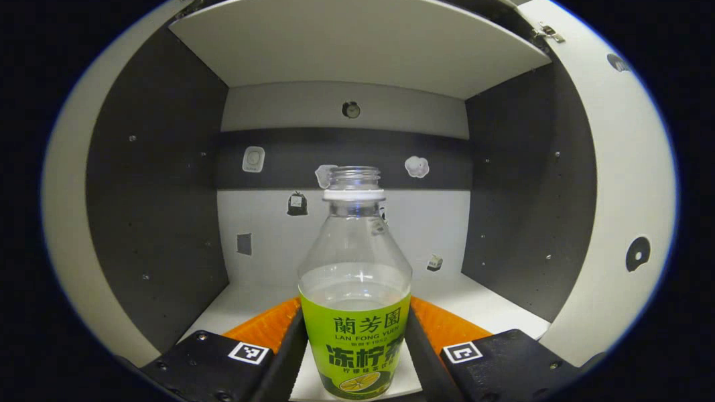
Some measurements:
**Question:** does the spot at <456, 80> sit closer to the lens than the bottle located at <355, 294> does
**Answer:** No.

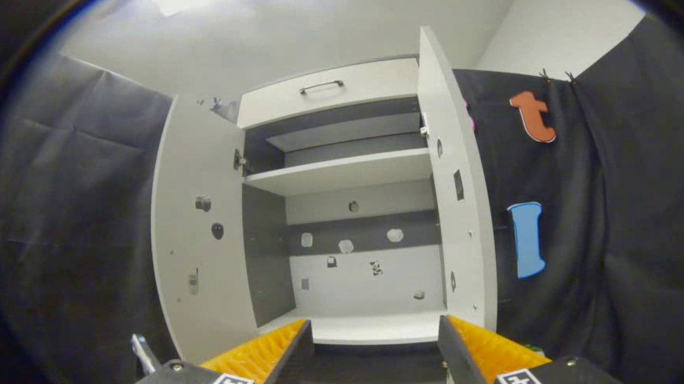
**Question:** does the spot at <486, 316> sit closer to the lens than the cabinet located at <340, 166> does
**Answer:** Yes.

